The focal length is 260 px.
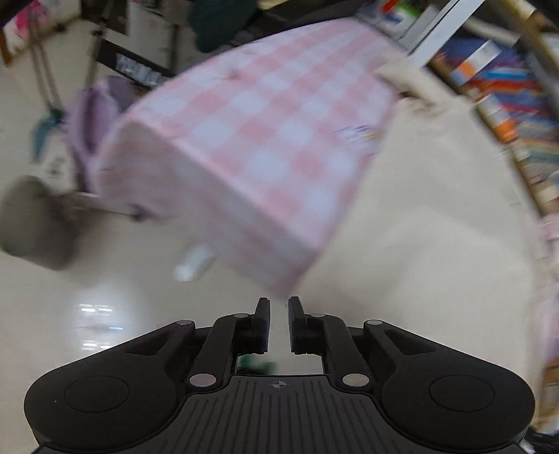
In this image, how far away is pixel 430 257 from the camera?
227mm

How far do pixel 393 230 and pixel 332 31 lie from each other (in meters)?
0.372

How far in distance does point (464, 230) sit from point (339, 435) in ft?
1.041

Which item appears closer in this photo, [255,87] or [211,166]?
[211,166]

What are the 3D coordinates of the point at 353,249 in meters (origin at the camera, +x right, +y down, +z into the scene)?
(0.057, 0.006, 0.198)

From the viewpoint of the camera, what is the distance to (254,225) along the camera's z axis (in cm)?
19.2

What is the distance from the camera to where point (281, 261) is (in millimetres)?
208

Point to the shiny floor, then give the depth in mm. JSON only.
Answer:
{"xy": [105, 297], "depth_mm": 786}

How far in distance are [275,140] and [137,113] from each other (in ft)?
0.392

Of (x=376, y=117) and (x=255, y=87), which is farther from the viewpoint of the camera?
(x=376, y=117)

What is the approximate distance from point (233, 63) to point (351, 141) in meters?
0.149

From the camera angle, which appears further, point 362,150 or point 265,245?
point 362,150

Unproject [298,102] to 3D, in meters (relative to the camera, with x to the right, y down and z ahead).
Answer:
(0.018, -0.138, 0.233)

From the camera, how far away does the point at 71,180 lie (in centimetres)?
54.4

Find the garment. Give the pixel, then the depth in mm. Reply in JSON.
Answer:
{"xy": [419, 227], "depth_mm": 234}

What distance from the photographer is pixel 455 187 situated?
0.289 metres

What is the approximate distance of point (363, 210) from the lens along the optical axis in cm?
21.4

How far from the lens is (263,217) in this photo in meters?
0.183

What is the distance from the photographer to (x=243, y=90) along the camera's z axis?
0.706ft
